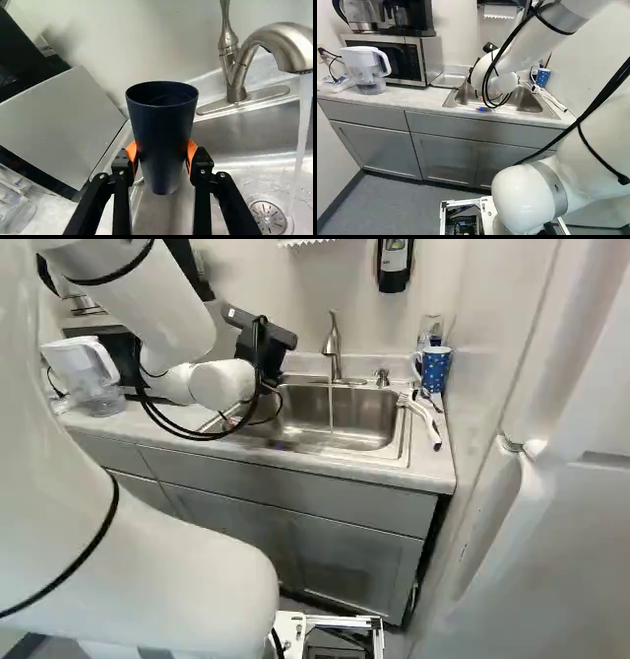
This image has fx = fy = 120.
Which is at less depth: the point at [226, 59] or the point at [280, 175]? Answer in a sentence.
Between the point at [226, 59] and the point at [280, 175], the lens is nearest to the point at [226, 59].
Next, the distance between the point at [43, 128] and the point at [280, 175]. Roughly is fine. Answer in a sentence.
Taking depth into account, the point at [43, 128] and the point at [280, 175] are 70 cm apart.
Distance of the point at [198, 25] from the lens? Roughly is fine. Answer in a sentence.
In camera coordinates, the point at [198, 25] has a depth of 36 cm.
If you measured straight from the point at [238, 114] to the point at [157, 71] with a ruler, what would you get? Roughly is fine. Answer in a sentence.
The point at [238, 114] and the point at [157, 71] are 33 cm apart.
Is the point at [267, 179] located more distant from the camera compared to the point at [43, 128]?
yes
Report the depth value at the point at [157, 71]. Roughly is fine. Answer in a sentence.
Seen from the camera, the point at [157, 71] lies at a depth of 47 cm.
